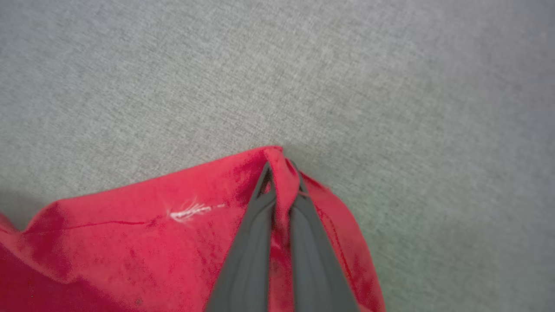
What's the depth of point (99, 14) in this frame? Measure in centimeters.
Answer:
I'd estimate 11.3 cm.
how far away is point (500, 64) from the camera in this shot
Measure in centimeters.
Answer:
That's 11.1 cm.
Range to point (301, 100)? Measure in centimeters.
Answer:
Around 10.8 cm.
How far away from the viewer does point (370, 183) sit? Measure in centimeters.
Answer:
That's 10.5 cm.
So how far is point (301, 100) from point (476, 131)? Measure in centimeters.
Answer:
That's roughly 9.3 cm.
